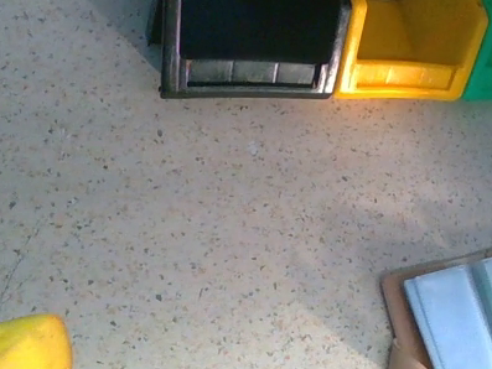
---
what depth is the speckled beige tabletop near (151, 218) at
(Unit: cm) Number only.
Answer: 30.6
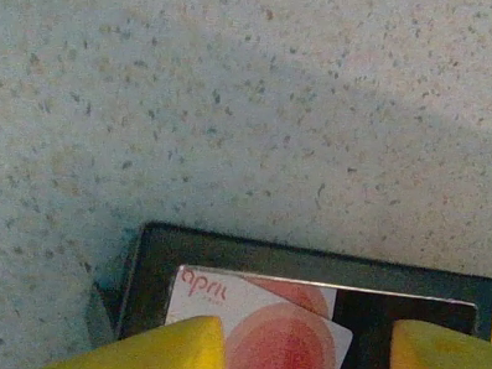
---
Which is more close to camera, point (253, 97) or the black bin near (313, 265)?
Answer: black bin near (313, 265)
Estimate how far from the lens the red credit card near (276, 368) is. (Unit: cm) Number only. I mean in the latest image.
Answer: 19.7
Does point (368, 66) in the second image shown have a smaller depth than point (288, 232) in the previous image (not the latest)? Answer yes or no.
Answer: yes
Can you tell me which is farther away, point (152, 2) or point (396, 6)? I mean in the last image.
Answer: point (396, 6)
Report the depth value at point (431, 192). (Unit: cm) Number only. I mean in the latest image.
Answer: 24.5
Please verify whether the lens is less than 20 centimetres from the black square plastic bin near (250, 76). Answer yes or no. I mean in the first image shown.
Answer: no
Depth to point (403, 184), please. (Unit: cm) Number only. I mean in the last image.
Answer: 23.9
